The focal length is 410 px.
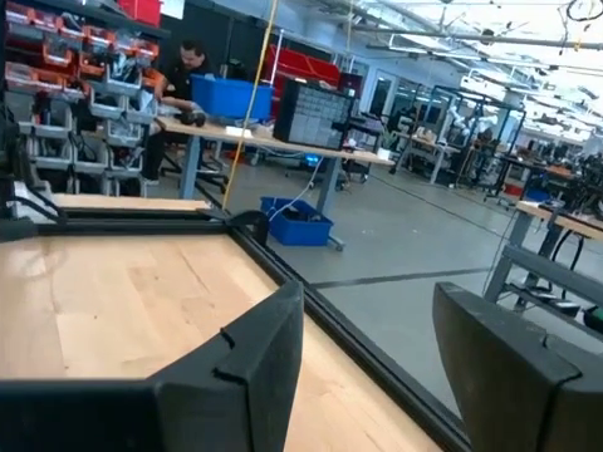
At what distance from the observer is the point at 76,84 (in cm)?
194.0

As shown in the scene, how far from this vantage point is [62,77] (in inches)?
74.32

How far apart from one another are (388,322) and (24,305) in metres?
2.053

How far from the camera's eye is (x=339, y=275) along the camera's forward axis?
2727 millimetres

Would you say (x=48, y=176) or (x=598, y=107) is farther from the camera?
(x=598, y=107)

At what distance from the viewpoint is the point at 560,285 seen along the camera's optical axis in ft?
7.584

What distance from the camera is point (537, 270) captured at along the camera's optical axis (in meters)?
2.389

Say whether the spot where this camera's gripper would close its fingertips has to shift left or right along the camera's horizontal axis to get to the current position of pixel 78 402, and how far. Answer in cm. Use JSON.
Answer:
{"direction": "left", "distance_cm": 3.7}

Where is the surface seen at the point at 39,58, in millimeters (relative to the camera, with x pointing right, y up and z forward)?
(-1141, 733, 1841)

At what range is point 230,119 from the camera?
8.115ft

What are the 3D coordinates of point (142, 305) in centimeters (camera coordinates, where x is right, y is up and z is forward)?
(-19.7, -10.0, 51.9)

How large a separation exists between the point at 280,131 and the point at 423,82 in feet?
11.339

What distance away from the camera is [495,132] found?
16.832ft

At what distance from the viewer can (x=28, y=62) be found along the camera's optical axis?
6.036 feet

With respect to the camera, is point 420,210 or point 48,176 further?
point 420,210

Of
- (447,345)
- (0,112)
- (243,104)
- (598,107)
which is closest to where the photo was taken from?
(447,345)

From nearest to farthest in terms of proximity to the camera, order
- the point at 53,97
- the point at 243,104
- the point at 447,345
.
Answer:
the point at 447,345 < the point at 53,97 < the point at 243,104

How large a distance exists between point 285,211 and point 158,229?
7.764 feet

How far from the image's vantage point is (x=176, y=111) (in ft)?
7.760

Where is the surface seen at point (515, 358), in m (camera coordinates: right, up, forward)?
(0.036, -0.022, 0.065)

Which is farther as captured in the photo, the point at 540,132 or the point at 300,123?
the point at 540,132

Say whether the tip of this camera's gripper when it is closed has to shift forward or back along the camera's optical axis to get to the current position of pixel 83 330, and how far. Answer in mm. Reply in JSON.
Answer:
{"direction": "forward", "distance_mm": 343}

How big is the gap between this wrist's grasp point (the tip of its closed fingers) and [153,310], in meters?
0.459

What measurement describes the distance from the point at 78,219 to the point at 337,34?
16.843 ft

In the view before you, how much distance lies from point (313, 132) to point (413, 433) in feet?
7.866

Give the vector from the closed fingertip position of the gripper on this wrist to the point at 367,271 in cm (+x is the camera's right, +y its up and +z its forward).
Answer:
(46.1, -31.1, 279.2)

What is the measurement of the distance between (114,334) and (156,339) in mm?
44
